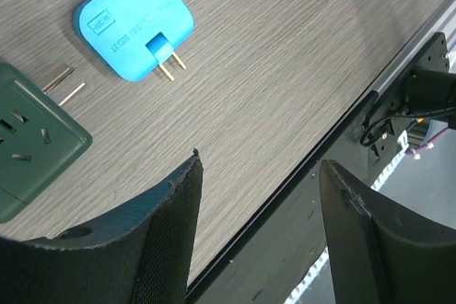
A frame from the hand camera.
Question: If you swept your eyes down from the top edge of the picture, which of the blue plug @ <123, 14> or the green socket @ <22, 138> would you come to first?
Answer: the blue plug

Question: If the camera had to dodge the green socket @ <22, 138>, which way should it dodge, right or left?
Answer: right

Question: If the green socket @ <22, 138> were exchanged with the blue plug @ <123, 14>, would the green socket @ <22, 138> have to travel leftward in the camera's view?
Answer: no

